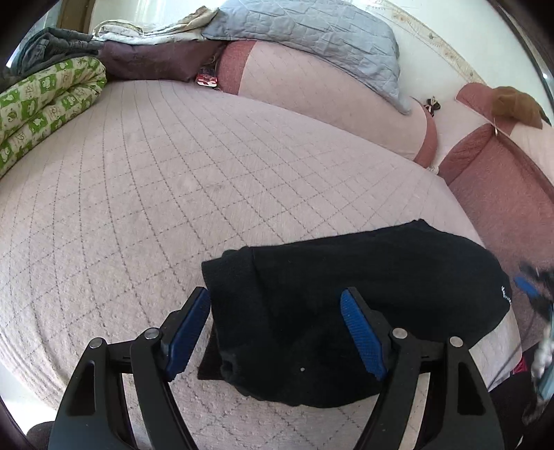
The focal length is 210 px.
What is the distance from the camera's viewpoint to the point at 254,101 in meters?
0.475

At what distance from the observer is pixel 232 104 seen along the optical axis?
0.420 m

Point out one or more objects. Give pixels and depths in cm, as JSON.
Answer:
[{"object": "headboard cushions", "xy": [329, 100], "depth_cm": 52.1}, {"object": "folded black pants", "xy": [311, 294], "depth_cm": 16.0}, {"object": "quilted bed", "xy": [155, 194], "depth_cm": 19.4}]

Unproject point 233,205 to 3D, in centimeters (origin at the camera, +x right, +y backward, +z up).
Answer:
(-4.5, -22.4, 3.0)

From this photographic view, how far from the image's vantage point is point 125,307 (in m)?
0.116

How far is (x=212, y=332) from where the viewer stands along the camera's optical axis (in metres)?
0.128

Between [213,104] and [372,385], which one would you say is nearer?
[372,385]

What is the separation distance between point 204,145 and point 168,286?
22.1cm

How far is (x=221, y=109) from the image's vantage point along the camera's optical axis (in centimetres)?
38.8

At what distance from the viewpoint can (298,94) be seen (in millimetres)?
518

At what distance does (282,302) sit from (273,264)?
3.2 centimetres

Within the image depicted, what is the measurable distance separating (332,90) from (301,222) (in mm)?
500

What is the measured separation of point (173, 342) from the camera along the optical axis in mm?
66

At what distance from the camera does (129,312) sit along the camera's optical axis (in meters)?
0.115

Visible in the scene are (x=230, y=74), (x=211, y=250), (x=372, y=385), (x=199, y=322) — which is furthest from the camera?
(x=230, y=74)

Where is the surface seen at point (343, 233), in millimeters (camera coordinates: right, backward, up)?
(83, -252, -1)

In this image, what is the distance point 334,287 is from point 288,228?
8.7cm

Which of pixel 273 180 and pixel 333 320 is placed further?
pixel 273 180
